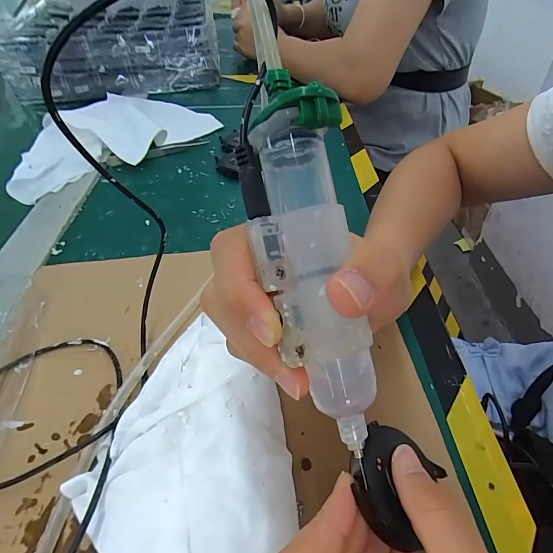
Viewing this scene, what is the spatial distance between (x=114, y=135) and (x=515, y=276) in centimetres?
111.1

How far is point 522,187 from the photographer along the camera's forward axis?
0.278 m

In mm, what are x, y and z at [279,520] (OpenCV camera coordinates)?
(2, 102, 156)

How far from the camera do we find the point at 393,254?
0.217 metres

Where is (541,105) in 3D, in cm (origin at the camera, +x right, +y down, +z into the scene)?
(18.5, -11.9, 22.9)

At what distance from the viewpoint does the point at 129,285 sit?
11.31 inches

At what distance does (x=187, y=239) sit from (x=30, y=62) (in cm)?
43.7

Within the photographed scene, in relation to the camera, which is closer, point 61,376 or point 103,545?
point 103,545

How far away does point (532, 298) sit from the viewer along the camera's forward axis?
0.961 metres

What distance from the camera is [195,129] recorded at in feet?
1.717

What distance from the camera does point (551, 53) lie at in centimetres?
148.7

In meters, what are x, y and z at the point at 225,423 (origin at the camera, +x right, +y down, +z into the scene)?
(-0.024, 0.073, 0.187)

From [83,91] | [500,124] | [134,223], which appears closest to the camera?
[500,124]

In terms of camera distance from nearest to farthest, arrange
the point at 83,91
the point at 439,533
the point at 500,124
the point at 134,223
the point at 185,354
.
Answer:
the point at 439,533
the point at 185,354
the point at 500,124
the point at 134,223
the point at 83,91

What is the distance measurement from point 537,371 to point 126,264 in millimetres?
434

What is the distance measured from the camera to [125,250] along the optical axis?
1.056 ft

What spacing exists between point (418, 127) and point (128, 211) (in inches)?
22.78

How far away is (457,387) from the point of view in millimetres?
211

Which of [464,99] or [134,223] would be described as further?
[464,99]

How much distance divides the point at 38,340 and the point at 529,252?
113.5cm

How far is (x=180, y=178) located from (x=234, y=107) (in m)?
0.201

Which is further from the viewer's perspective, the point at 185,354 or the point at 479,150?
the point at 479,150

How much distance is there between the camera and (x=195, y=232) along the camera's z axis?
337mm
